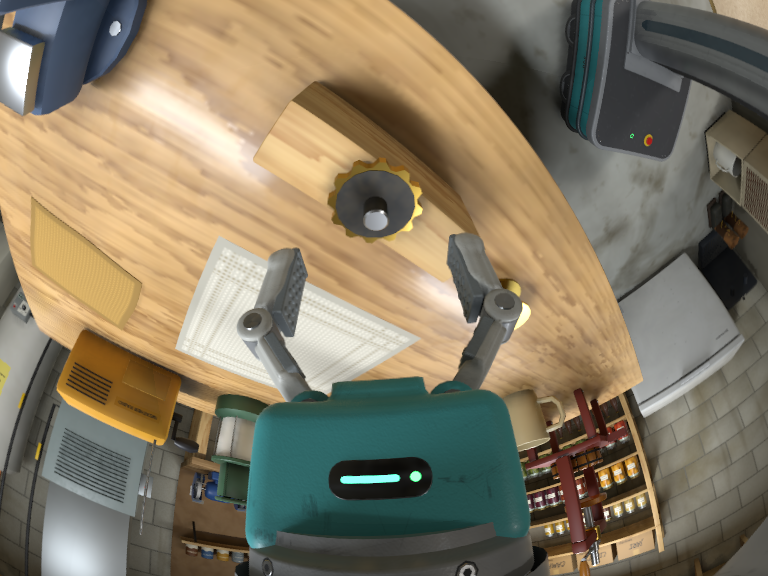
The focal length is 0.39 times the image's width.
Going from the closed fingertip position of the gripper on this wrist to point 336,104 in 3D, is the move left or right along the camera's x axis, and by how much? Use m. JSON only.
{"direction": "left", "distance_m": 0.024}

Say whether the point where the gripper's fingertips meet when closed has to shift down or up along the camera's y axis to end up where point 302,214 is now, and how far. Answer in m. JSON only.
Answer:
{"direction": "up", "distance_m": 0.049}

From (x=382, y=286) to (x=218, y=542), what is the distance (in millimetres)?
2464

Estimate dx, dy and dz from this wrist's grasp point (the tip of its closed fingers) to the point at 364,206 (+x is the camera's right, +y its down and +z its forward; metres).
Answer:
(-0.006, -0.028, 0.022)

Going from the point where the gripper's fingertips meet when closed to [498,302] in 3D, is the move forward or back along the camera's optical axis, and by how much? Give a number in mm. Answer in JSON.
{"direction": "back", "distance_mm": 30}

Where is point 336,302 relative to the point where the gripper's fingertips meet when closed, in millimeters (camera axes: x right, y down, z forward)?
(-47, 26, 194)

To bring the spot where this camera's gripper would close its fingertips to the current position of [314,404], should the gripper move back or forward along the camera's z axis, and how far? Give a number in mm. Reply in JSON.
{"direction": "back", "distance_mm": 59}

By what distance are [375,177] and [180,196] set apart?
18.5cm

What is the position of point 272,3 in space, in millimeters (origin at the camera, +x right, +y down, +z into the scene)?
(-67, -172, 114)

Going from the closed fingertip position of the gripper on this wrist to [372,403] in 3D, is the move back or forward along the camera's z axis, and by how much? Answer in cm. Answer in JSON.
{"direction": "back", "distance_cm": 6.0}

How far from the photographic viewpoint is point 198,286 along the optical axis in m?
0.285

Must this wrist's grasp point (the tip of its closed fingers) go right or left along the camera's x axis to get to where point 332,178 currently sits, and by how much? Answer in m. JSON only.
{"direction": "left", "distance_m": 0.022}

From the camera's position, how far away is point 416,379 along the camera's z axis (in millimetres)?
66

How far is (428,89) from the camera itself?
166mm

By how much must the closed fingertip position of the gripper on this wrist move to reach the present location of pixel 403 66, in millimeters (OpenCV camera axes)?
(16, -129, 34)

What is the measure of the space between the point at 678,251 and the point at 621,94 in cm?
170.5

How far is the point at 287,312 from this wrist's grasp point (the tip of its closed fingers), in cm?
4.1

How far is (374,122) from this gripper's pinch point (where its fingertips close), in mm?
119

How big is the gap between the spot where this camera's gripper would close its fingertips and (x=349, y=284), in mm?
178

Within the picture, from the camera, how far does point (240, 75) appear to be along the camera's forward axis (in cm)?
14.7
